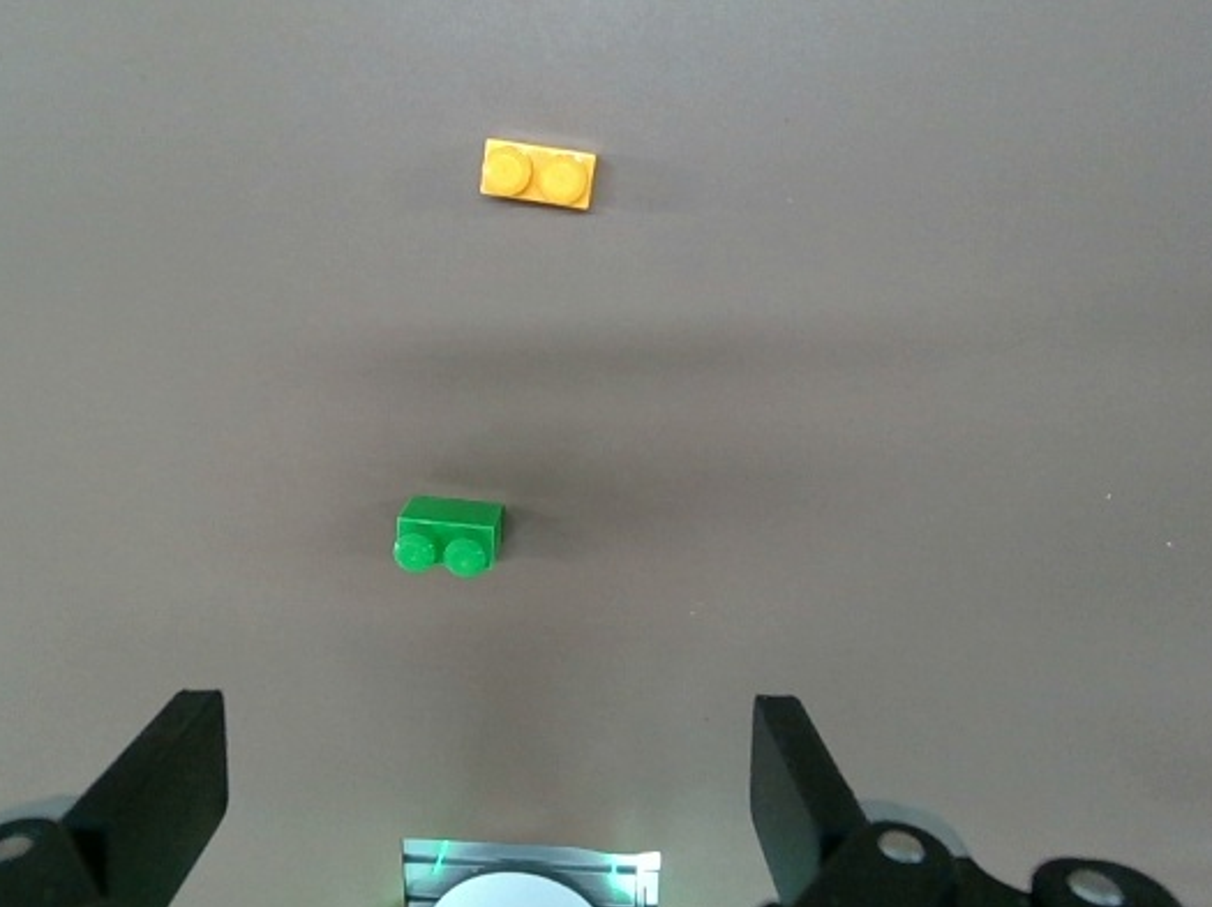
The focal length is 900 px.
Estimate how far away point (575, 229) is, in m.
0.545
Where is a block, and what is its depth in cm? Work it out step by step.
Position in the image: (442, 529)
Edges: (398, 531), (499, 541)
Apparent size = √((499 - 398)² + (541 - 531)²) = 101 px
Real size ≈ 6.4 cm
Depth = focal length · real size / apparent size = 900 · 6.4 / 101 = 57.0 cm
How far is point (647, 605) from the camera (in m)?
0.606
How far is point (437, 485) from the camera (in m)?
0.595
